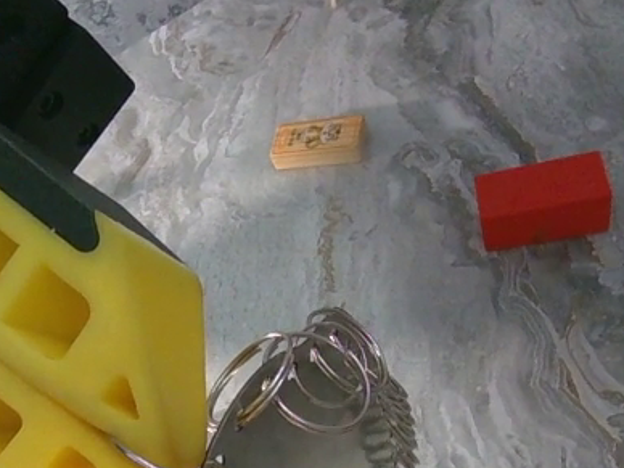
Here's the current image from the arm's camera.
Prompt: Would the block at (557,200) make it through a 1 inch-wide passage? Return a boolean.
Response: False

Prompt: What's the depth to the block at (557,200) in inches?
Response: Roughly 11.8 inches from the viewpoint.

